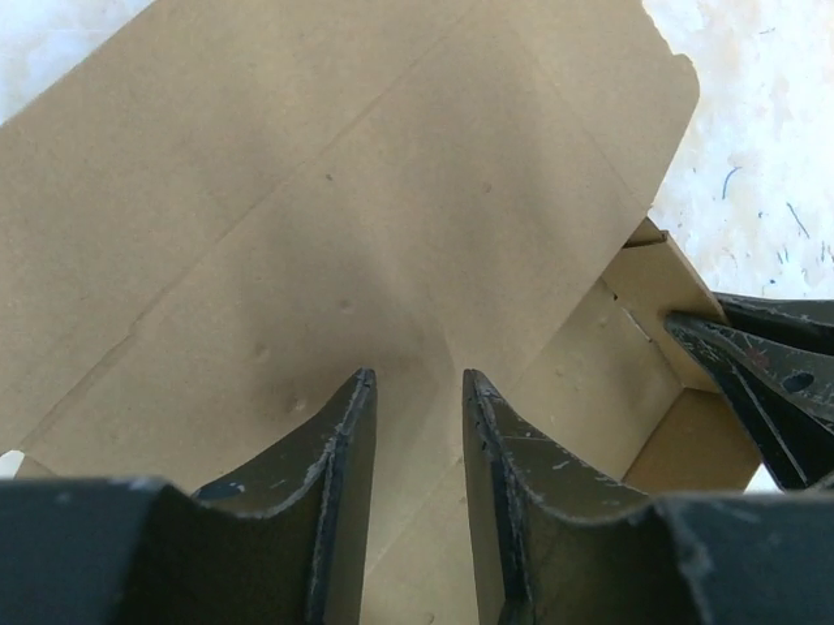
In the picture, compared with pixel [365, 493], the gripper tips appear higher.
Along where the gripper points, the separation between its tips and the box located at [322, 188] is 3.5 cm.
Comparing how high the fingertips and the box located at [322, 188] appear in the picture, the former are lower.
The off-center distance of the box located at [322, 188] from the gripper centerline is 2.4 cm to the left.
